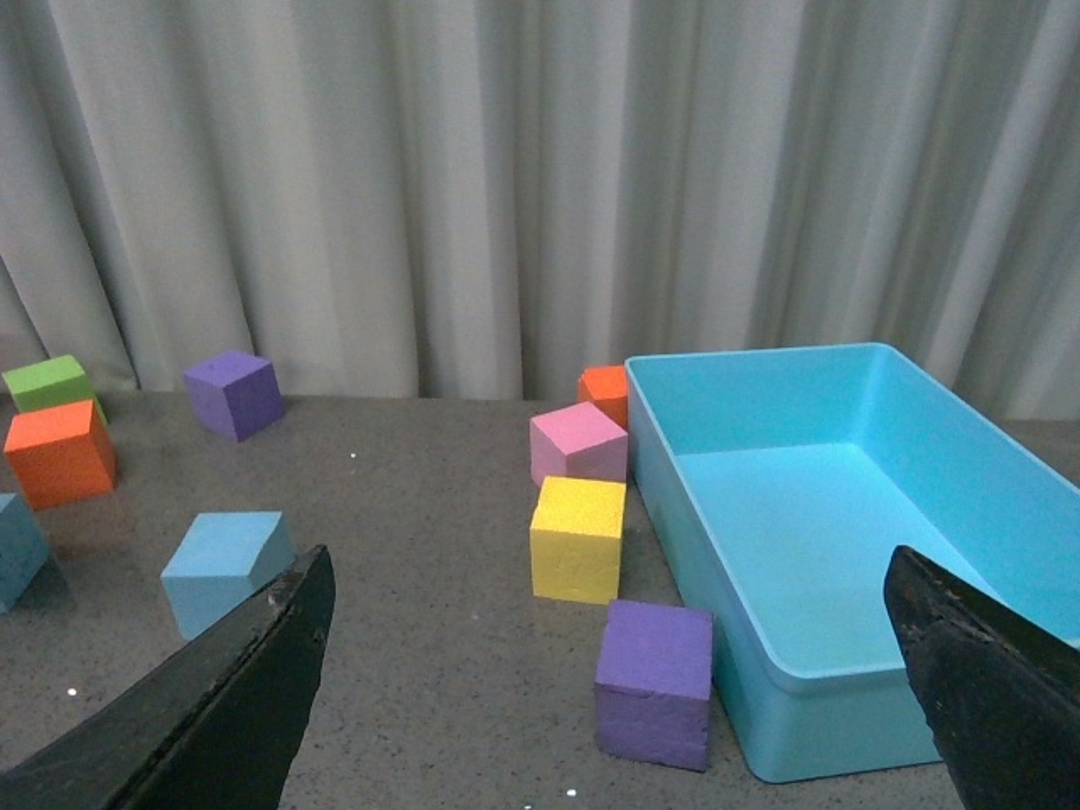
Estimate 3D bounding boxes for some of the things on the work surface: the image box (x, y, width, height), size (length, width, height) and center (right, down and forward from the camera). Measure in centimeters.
1. purple cube: [594, 599, 118, 172]; [5.9, 5.7, 6.0]; [6.3, 15.7, 36.7] cm

